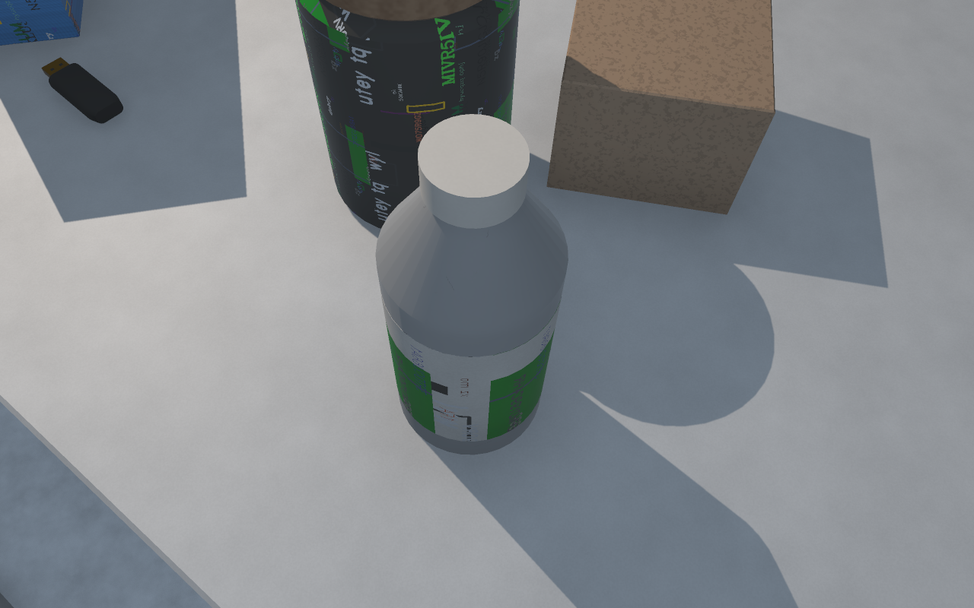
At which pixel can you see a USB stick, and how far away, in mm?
[83,90], 398 mm

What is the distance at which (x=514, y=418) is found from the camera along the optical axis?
28.9 cm

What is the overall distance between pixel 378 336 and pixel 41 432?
14.2 cm

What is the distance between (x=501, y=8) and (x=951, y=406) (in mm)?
253

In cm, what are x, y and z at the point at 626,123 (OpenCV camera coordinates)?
(6.3, -8.1, 33.8)

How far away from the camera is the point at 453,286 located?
0.22 metres

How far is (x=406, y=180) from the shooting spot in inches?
12.81

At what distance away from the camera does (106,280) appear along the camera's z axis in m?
0.35

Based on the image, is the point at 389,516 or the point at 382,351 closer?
the point at 389,516

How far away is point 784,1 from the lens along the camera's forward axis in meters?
0.47

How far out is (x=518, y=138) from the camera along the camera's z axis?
0.20 metres

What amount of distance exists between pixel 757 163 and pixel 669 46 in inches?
3.71

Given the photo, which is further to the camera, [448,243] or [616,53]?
[616,53]

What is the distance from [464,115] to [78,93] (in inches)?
11.32

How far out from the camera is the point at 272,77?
1.382 feet

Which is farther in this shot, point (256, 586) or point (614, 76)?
point (614, 76)

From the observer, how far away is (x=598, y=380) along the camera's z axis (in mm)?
327

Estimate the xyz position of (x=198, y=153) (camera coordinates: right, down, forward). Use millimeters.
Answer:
(-149, -78, 390)

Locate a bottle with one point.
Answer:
[471, 287]
